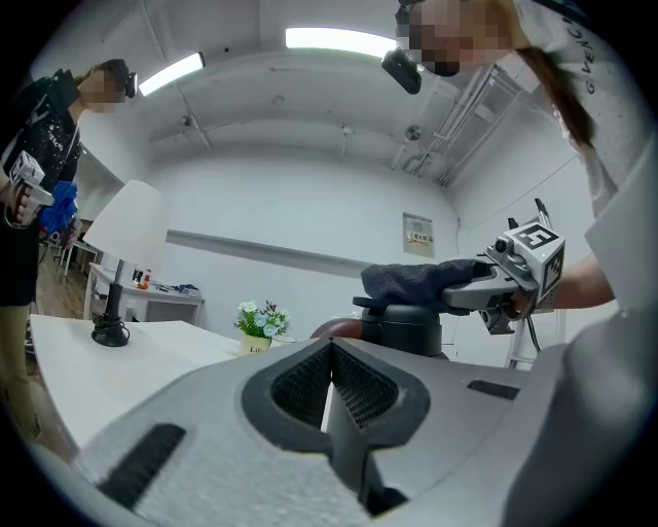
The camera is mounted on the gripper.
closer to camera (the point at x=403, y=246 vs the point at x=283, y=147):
The point at x=403, y=246
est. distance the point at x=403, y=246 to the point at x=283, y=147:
2.27 metres
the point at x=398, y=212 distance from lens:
1.88 metres
